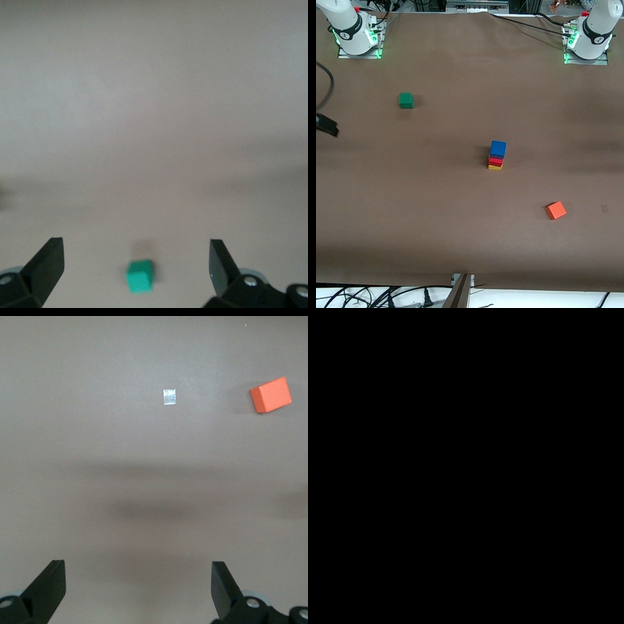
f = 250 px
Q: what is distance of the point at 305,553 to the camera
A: The point at 305,553 lies at roughly 56.2 centimetres from the camera.
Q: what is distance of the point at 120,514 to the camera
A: The point at 120,514 lies at roughly 55.4 centimetres from the camera.
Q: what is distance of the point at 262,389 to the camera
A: The point at 262,389 lies at roughly 45.3 centimetres from the camera.
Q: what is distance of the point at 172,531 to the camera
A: The point at 172,531 lies at roughly 55.9 centimetres from the camera.
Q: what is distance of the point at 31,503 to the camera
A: The point at 31,503 lies at roughly 55.4 centimetres from the camera.
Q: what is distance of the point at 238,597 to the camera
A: The point at 238,597 lies at roughly 11.3 centimetres from the camera.
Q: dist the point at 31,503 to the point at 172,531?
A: The actual distance between the point at 31,503 and the point at 172,531 is close to 32.4 centimetres.
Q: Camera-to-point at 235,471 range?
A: Seen from the camera, the point at 235,471 lies at a depth of 52.9 centimetres.
